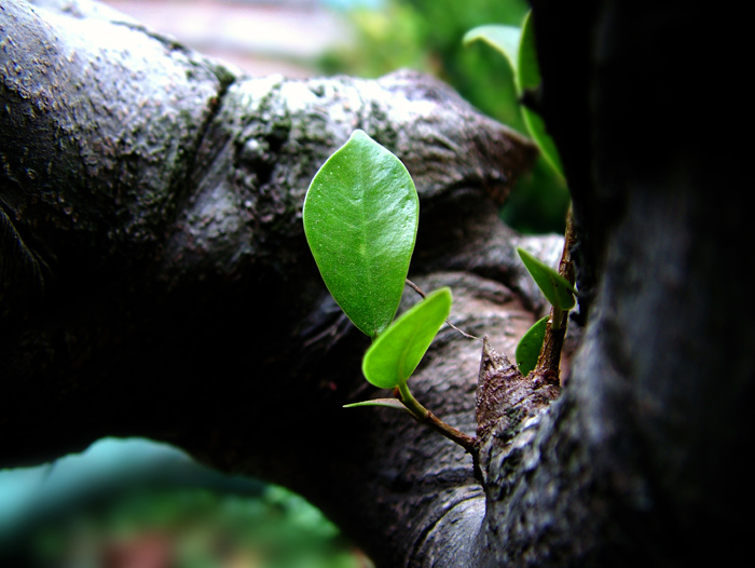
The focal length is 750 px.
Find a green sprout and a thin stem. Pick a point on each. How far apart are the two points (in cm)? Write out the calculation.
Green sprout: at (375, 266), depth: about 17.8 cm
Thin stem: at (559, 314), depth: about 17.7 cm
Difference in the image plane: about 4.5 cm
Depth difference = 17.8 - 17.7 = 0.1 cm
Distance = sqrt(difference in the image plane^2 + depth difference^2) = sqrt(4.5^2 + 0.1^2) = 4.5 cm
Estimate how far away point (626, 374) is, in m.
0.12
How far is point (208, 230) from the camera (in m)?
0.23
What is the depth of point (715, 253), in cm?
11.2
